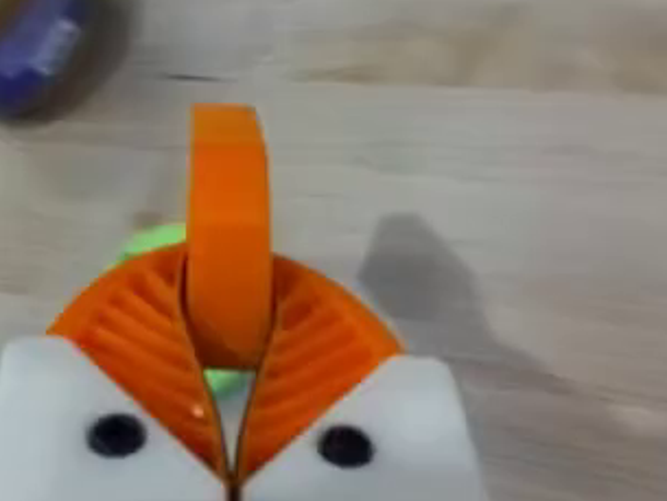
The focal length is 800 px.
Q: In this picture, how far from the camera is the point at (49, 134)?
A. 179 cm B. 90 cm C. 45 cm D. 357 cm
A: C
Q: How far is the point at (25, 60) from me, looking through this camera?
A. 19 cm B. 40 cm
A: B
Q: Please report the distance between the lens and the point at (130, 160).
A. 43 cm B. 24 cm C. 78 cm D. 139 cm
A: A
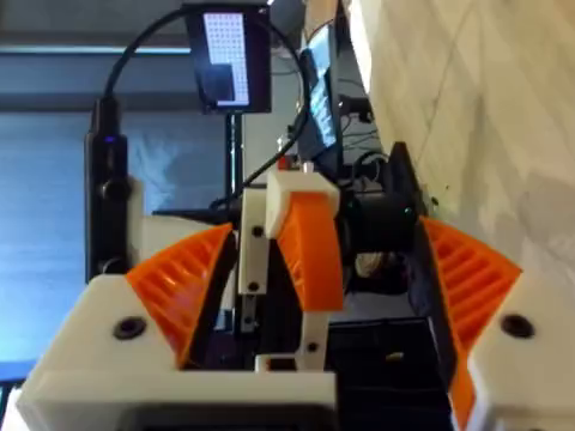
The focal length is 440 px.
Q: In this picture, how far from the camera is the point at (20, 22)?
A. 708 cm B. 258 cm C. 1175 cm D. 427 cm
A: B
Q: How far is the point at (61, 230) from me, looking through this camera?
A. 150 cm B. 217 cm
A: B
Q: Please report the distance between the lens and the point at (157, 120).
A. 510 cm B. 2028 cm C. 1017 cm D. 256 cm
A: D
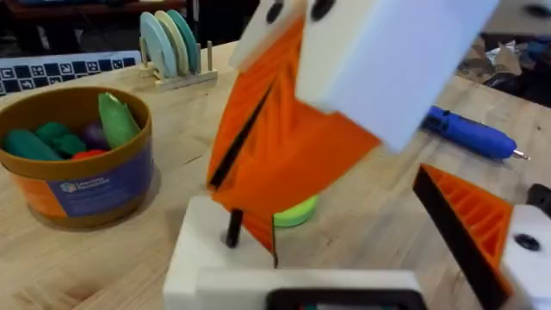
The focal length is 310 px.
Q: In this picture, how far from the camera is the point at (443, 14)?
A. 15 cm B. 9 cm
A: B
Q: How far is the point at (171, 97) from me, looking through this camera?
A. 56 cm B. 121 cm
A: A
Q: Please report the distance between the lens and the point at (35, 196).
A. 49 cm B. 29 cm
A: B
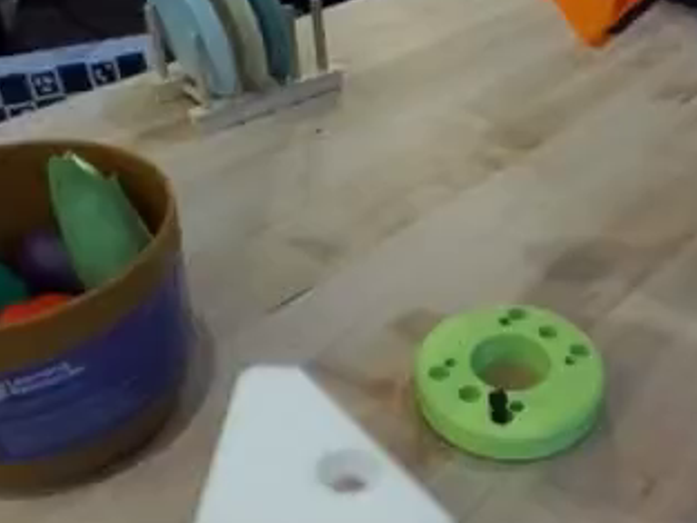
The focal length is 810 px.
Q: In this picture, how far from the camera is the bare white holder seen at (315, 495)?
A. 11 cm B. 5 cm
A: A
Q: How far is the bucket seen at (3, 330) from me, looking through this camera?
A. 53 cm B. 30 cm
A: B
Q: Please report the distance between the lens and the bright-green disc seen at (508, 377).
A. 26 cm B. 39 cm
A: B
